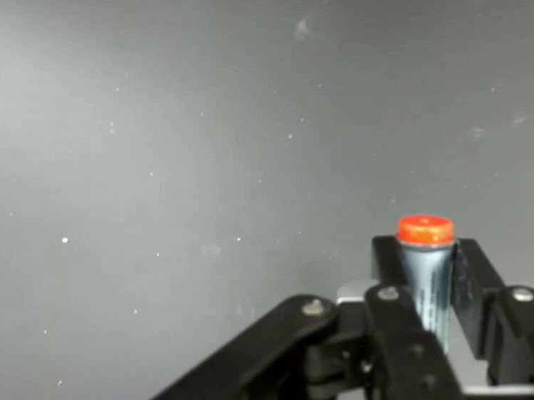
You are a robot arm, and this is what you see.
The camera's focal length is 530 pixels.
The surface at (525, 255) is 0.0 cm above the tabletop.
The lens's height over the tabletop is 30.3 cm.
